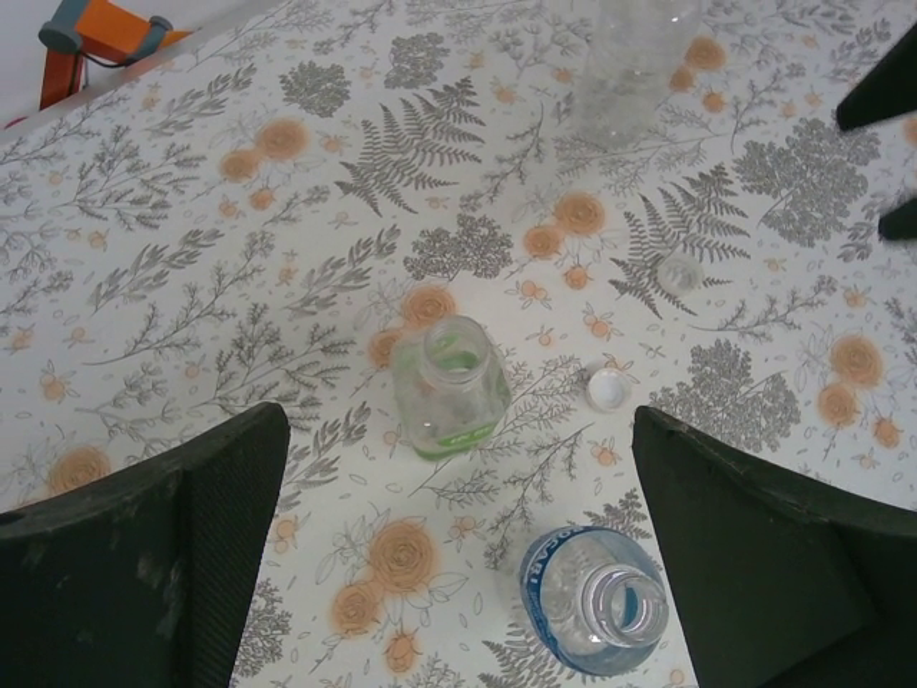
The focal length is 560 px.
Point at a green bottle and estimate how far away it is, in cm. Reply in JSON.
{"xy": [447, 389], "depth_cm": 25.7}
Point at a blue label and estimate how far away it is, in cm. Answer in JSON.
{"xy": [536, 578], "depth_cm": 25.9}
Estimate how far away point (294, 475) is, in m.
0.38
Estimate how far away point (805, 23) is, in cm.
53.1
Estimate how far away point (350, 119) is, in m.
0.47
